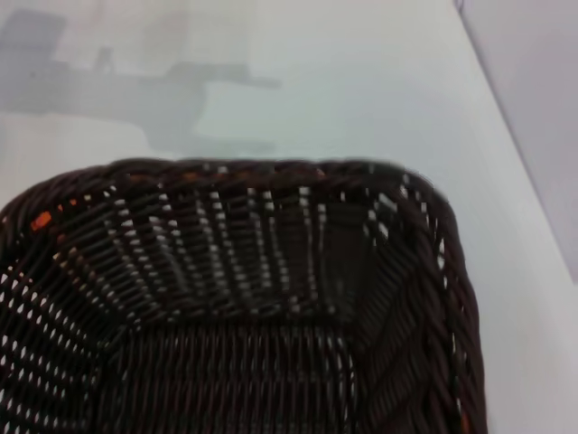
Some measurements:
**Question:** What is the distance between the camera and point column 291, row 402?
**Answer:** 12 inches

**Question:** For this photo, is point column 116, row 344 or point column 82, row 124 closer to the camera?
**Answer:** point column 116, row 344

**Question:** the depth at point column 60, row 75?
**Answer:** 19 inches

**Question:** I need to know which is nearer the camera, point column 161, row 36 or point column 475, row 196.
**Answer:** point column 475, row 196

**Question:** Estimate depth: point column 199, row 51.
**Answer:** 20 inches

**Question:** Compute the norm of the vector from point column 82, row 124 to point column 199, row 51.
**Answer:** 5 inches

